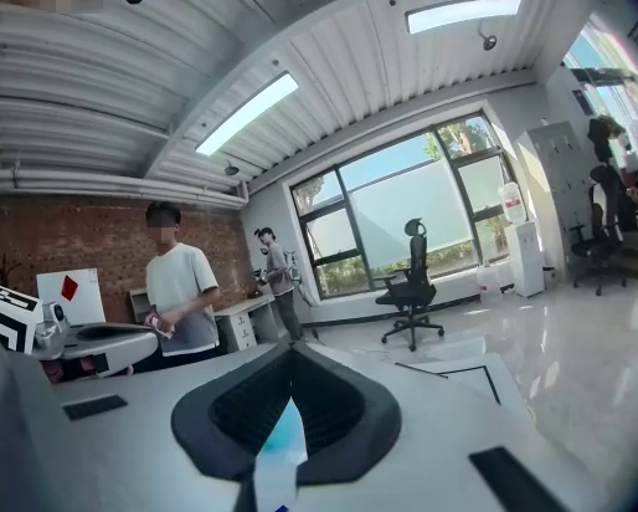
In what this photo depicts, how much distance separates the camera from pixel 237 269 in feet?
10.458

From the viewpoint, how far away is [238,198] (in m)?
3.023

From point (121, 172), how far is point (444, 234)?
15.191 feet

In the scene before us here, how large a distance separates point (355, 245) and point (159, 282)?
2731 millimetres

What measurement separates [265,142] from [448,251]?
3108 mm

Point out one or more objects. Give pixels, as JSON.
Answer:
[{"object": "turquoise bag", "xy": [286, 431]}]

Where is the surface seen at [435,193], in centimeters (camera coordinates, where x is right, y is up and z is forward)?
(177.5, 93.0, 262.4)

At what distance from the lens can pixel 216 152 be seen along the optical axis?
2.136 m

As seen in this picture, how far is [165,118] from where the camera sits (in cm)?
127.4

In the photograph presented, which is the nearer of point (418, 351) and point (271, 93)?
point (271, 93)

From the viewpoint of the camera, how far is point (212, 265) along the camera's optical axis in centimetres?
271.2

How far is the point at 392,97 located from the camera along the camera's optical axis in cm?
211.5

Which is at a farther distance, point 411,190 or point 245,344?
point 411,190

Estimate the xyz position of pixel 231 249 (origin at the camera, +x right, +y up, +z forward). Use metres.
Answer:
(-1.572, 0.123, 3.166)

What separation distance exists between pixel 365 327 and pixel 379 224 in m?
1.577

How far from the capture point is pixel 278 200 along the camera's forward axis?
10.653 feet

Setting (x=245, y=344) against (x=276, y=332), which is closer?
(x=245, y=344)

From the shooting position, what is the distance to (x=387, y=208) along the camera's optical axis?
2.891 m
